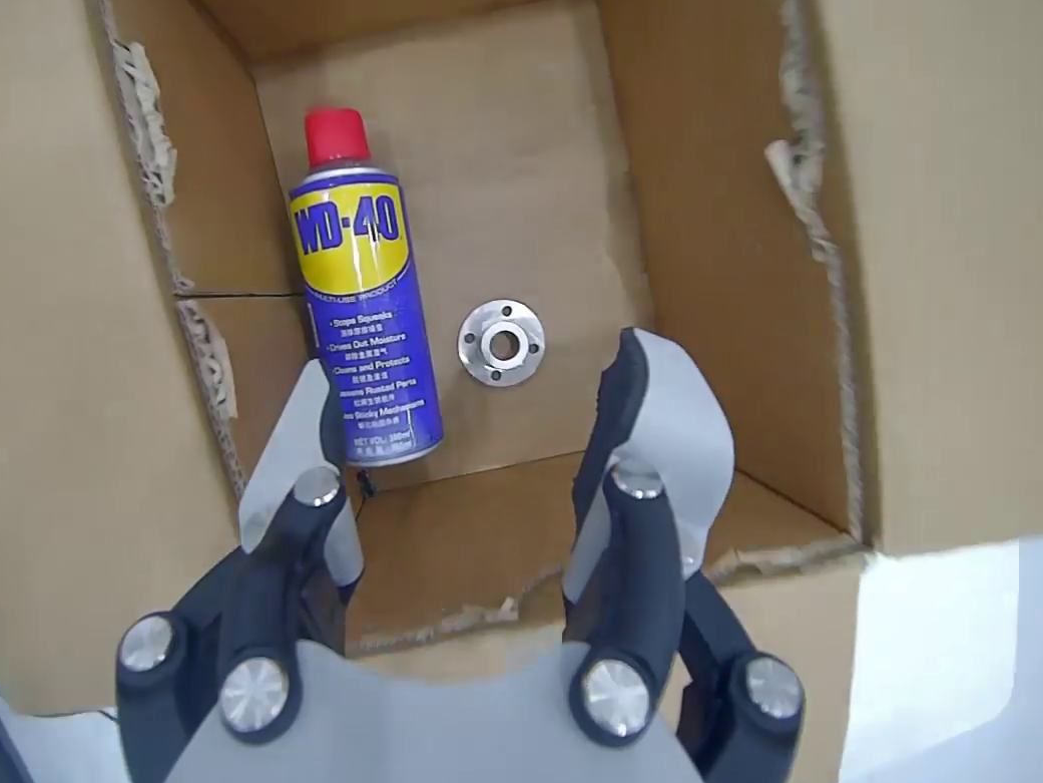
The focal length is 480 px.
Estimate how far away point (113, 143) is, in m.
0.150
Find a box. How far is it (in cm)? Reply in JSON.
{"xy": [765, 113], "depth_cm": 17.3}
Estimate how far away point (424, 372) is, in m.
0.268
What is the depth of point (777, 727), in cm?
6.3
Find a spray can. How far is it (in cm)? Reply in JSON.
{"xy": [351, 231], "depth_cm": 24.3}
